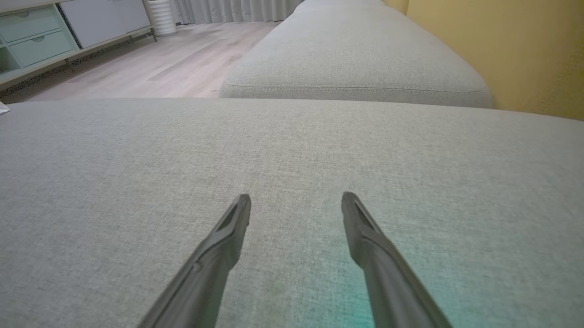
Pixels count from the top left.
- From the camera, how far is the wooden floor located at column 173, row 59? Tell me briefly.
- The camera is 185.7 centimetres from the wooden floor located at column 173, row 59.
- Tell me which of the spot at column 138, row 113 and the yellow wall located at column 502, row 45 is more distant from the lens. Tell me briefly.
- It would be the yellow wall located at column 502, row 45.
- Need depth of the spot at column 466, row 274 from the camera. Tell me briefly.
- About 10.9 centimetres.
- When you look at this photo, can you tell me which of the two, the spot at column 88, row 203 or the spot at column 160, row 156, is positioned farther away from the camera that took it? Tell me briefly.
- The spot at column 160, row 156, it's more distant.
